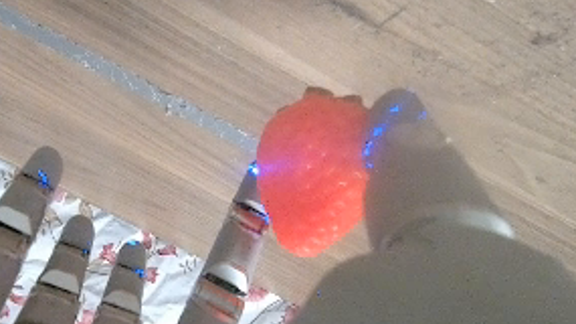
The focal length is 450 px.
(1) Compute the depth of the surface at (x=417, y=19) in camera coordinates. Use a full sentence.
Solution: The depth of the surface at (x=417, y=19) is 22.9 cm.
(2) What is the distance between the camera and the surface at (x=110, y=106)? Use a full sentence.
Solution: The distance between the lens and the surface at (x=110, y=106) is 32.8 cm.
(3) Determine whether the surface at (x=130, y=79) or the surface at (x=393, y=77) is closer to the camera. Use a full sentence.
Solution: Between the surface at (x=130, y=79) and the surface at (x=393, y=77), the one that comes first in depth is the surface at (x=393, y=77).
